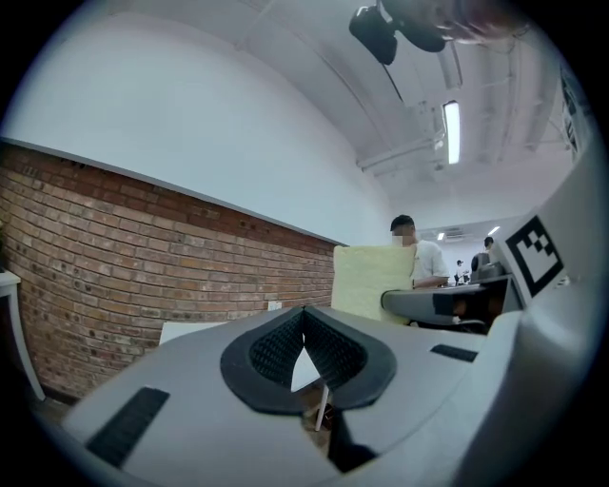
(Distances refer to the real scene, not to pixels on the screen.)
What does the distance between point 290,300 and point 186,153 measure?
1138mm

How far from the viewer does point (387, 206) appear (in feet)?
10.04

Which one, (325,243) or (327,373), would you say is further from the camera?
(325,243)

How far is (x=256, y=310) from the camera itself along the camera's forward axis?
863 mm

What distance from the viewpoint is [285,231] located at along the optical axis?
3.598 feet

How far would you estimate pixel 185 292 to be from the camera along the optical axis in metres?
0.59

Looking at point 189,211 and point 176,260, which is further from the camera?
point 189,211

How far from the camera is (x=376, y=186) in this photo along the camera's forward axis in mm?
2563

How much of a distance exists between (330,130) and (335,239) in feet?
4.68

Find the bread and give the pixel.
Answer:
(366,281)

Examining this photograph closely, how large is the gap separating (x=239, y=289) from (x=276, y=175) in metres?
0.77

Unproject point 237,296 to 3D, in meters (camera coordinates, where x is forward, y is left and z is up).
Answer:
(0.790, 0.404, -0.331)

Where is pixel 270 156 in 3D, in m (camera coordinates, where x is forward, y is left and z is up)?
(0.876, 0.228, 0.578)

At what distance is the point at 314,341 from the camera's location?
0.09 metres

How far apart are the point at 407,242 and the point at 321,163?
42.30 inches

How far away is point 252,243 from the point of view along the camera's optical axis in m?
0.90

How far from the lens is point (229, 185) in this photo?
2.232 feet
